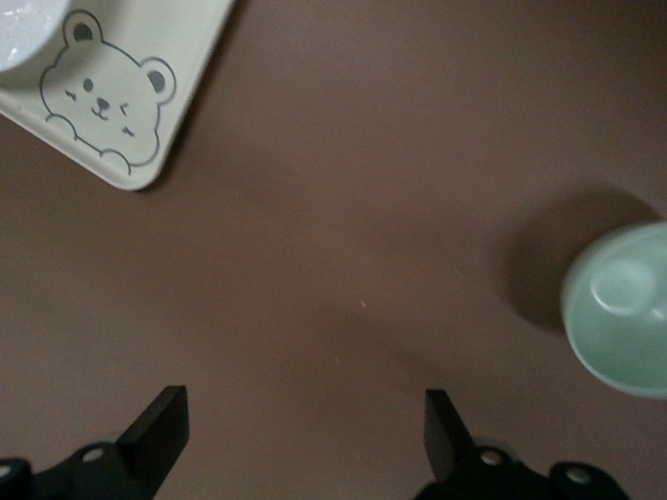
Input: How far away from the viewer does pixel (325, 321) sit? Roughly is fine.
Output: Around 35 cm.
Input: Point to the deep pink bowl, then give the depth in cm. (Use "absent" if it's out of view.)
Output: absent
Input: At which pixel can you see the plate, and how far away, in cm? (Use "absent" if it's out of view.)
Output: (20, 31), 32 cm
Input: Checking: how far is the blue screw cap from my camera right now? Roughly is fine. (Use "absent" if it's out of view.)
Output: absent
